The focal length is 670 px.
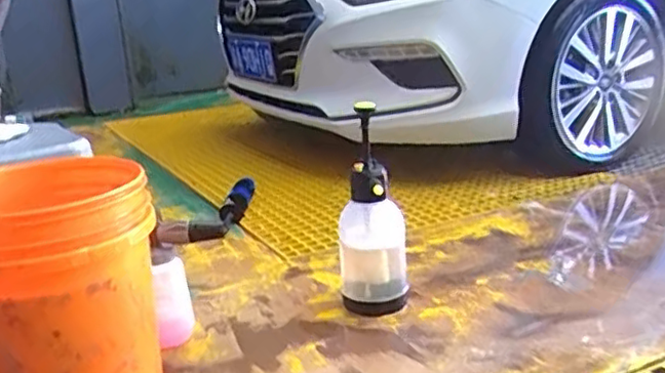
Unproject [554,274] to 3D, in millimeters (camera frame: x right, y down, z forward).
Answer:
(467, 184, 1402)

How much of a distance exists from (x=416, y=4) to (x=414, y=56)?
0.149m

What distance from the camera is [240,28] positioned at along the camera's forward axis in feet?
8.313

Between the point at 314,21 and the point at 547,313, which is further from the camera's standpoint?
the point at 314,21

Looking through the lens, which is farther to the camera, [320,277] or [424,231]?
[424,231]

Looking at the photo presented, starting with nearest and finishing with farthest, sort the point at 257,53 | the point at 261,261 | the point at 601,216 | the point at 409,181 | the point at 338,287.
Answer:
the point at 338,287
the point at 261,261
the point at 601,216
the point at 409,181
the point at 257,53

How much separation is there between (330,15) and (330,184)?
0.555 meters

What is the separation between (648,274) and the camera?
1.388m

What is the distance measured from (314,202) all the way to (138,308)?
120.9 cm

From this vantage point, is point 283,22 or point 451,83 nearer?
point 451,83

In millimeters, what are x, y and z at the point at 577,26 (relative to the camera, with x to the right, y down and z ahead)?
(756, -496, 2062)

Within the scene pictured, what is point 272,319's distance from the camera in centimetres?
130.2

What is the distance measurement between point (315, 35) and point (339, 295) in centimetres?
107.2

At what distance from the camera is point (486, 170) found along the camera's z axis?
2.077m

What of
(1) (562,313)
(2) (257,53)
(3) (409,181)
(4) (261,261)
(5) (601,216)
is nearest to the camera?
(1) (562,313)

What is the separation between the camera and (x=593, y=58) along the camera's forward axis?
2.166m

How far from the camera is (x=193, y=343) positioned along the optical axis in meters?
1.226

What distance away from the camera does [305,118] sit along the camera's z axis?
225.7 centimetres

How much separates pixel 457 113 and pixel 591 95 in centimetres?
45.9

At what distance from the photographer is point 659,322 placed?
120.6 centimetres

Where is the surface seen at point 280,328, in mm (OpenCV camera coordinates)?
(-98, 268, 1260)

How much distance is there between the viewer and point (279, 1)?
90.40 inches

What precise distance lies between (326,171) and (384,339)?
4.074 feet
